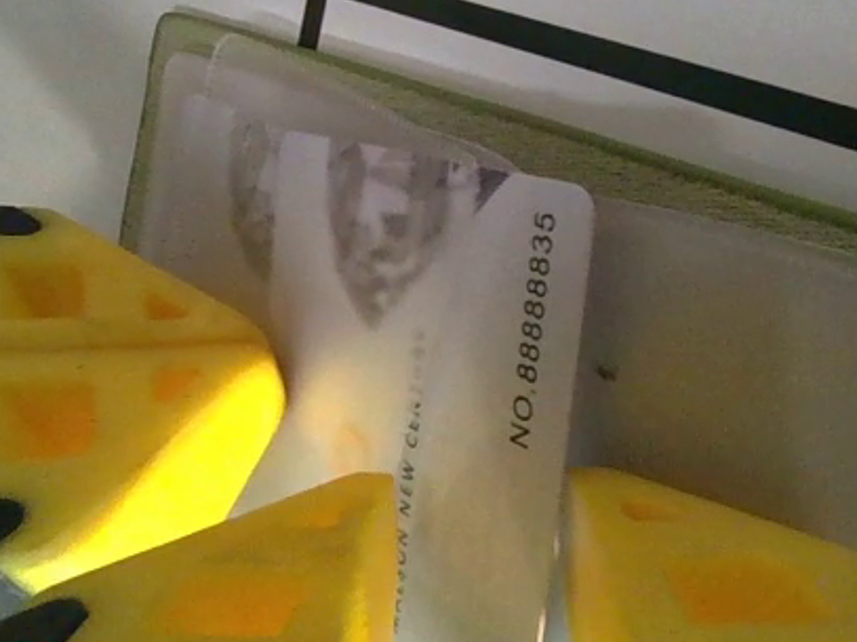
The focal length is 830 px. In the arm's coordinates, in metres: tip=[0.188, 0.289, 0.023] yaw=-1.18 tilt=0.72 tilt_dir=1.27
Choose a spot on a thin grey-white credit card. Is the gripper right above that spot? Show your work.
Thin grey-white credit card: pixel (462, 344)
Spot straight below the gripper: (478, 513)
Error right in the image ≈ -0.001 m
Error up in the image ≈ 0.020 m
Image right, in the arm's axes = (cos(yaw), sin(yaw)) = (cos(-1.18), sin(-1.18)) = (0.381, -0.925)
Image up, in the arm's axes = (-sin(yaw), cos(yaw)) = (0.925, 0.381)
Move = error right × image right + error up × image up = -0.001 × (0.381, -0.925) + 0.020 × (0.925, 0.381) = (0.018, 0.009) m
New position = tip + move = (0.188, 0.289) + (0.018, 0.009) = (0.206, 0.298) m
Length of the move = √(0.018² + 0.009²) = 0.02012 m
Lined up (within 0.02 m)? 0.02012 ≥ 0.02, so no
